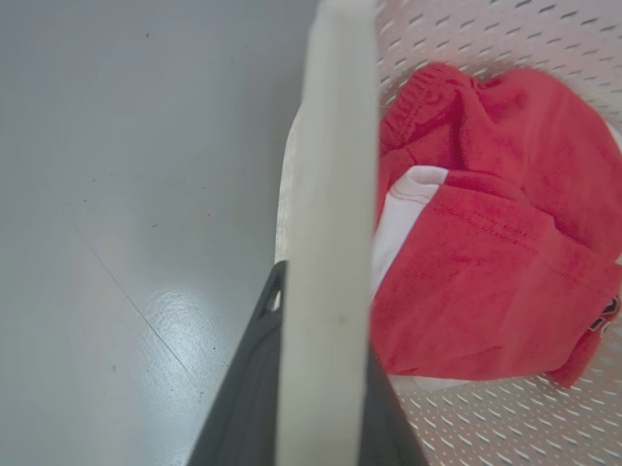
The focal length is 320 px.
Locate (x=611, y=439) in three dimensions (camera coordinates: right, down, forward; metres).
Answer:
(0.185, 0.128, 0.189)

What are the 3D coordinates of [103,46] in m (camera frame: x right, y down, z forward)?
(-0.116, -0.104, 0.169)

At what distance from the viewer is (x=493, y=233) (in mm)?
144

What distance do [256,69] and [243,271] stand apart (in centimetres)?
12.2

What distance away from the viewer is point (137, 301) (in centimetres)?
18.7

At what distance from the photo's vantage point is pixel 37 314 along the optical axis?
0.574ft

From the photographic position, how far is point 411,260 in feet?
0.50

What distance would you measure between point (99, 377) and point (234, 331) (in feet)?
0.27

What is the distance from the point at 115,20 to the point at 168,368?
206mm

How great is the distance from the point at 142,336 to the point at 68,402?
5.9cm

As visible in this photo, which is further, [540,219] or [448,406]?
[448,406]

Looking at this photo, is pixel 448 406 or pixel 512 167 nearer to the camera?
pixel 512 167

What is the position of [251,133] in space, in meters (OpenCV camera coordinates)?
(-0.036, -0.060, 0.190)

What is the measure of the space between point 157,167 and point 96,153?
0.03 metres

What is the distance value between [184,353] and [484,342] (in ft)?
0.55

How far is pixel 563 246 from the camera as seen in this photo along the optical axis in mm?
152

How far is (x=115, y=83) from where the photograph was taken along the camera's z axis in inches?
6.81

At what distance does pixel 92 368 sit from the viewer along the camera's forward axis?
18.5 cm

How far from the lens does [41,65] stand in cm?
16.4

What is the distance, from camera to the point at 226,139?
0.620 feet

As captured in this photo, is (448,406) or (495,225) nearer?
(495,225)
